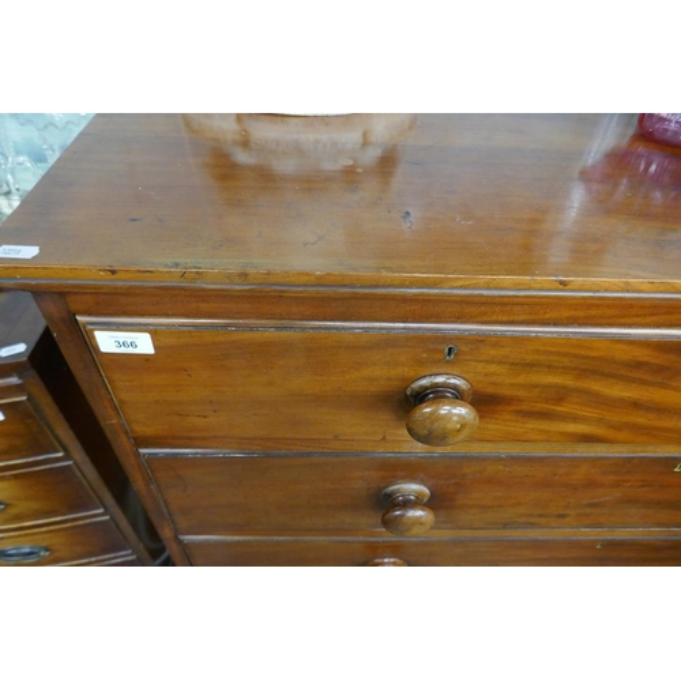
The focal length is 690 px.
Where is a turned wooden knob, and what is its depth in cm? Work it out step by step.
Position in the image: (441, 410)
Endpoints: (439, 373), (443, 446)
Apparent span = √((443 - 439)² + (446 - 373)²) = 73 px
Real span ≈ 5.9 cm
Distance from the camera = focal length · real span / apparent span = 690 · 5.9 / 73 = 55.8 cm
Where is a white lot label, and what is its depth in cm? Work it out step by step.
Position in the image: (124, 342)
Endpoints: (96, 338), (153, 346)
Apparent span = √((153 - 96)² + (346 - 338)²) = 58 px
Real span ≈ 4.7 cm
Distance from the camera = focal length · real span / apparent span = 690 · 4.7 / 58 = 55.9 cm
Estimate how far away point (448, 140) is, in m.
0.663
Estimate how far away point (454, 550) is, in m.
0.809
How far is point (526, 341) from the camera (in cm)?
55.4
